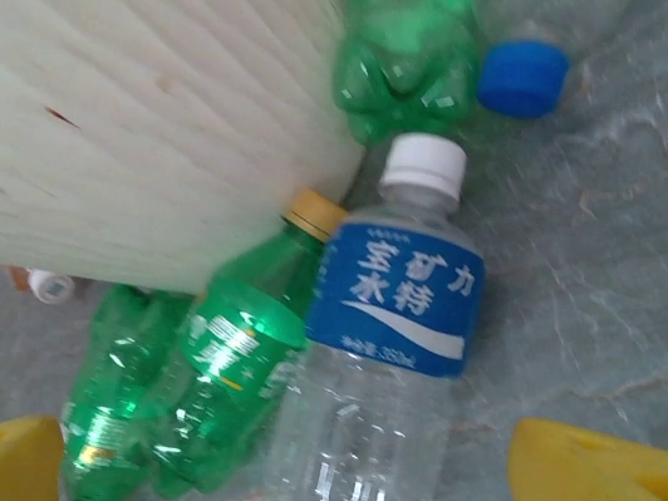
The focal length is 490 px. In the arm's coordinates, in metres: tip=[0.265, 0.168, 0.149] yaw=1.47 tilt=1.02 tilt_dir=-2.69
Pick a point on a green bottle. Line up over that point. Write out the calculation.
Green bottle: at (227, 371)
Spot straight below the gripper: (510, 439)
Offset right in the picture ≈ -0.097 m
Offset up in the picture ≈ 0.029 m
Picture right, in the arm's axes = (cos(yaw), sin(yaw)) = (cos(1.47), sin(1.47)) = (0.101, 0.995)
Picture up, in the arm's axes = (-sin(yaw), cos(yaw)) = (-0.995, 0.101)
Move = offset right · picture right + offset up · picture up = -0.097 · (0.101, 0.995) + 0.029 · (-0.995, 0.101) = (-0.039, -0.094) m
New position = tip + move = (0.265, 0.168) + (-0.039, -0.094) = (0.226, 0.074) m
Distance to move = √((-0.039)² + (-0.094)²) = 0.102 m
Already lined up (within 0.02 m)? 0.102 ≥ 0.02, so no
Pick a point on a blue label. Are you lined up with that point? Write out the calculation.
Blue label: at (398, 291)
Spot straight below the gripper: (510, 439)
Offset right in the picture ≈ -0.010 m
Offset up in the picture ≈ 0.048 m
Picture right, in the arm's axes = (cos(yaw), sin(yaw)) = (cos(1.47), sin(1.47)) = (0.101, 0.995)
Picture up, in the arm's axes = (-sin(yaw), cos(yaw)) = (-0.995, 0.101)
Move = offset right · picture right + offset up · picture up = -0.010 · (0.101, 0.995) + 0.048 · (-0.995, 0.101) = (-0.049, -0.005) m
New position = tip + move = (0.265, 0.168) + (-0.049, -0.005) = (0.216, 0.163) m
Distance to move = √((-0.049)² + (-0.005)²) = 0.049 m
Lined up (within 0.02 m)? 0.049 ≥ 0.02, so no
